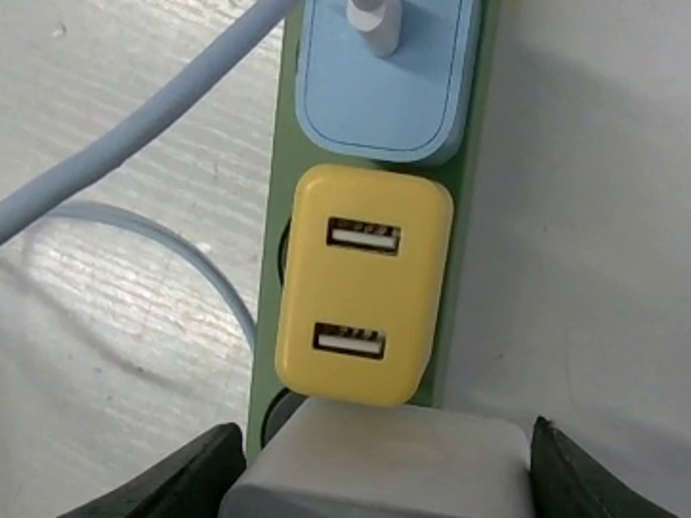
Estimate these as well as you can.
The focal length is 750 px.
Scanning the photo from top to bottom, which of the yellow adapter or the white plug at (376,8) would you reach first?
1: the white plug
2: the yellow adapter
1
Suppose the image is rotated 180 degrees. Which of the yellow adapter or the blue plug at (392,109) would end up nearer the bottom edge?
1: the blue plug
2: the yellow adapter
1
